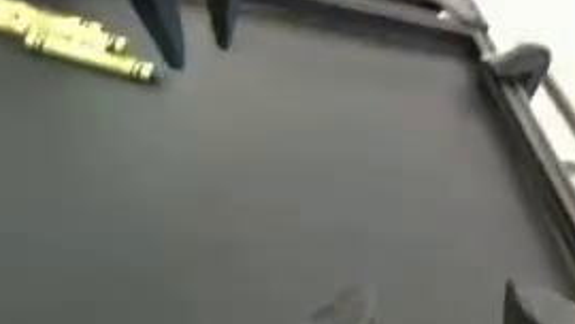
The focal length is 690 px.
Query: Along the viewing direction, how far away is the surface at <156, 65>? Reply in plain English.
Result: Close to 0.482 m.
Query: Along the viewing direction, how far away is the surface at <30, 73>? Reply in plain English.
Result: Close to 0.442 m.
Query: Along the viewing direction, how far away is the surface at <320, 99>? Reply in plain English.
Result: Close to 0.505 m.
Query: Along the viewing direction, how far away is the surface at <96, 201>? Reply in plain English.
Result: Close to 0.378 m.
